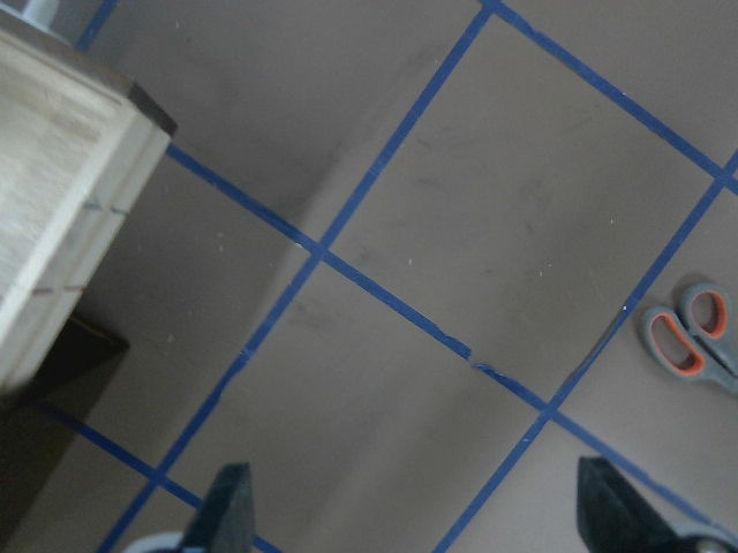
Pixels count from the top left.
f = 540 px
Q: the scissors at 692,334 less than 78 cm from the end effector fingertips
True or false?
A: true
